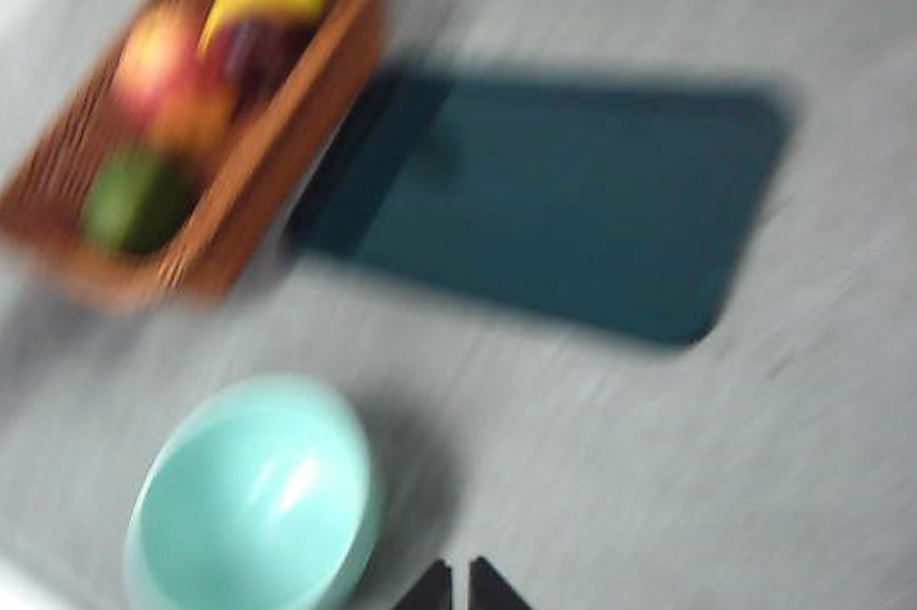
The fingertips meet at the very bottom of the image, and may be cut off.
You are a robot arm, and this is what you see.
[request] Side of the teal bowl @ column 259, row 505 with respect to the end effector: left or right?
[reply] left
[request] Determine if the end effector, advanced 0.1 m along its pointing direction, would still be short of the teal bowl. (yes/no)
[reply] yes
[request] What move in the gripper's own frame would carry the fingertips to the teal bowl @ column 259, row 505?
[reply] 0.102 m to the left, 0.123 m down, 0.248 m forward
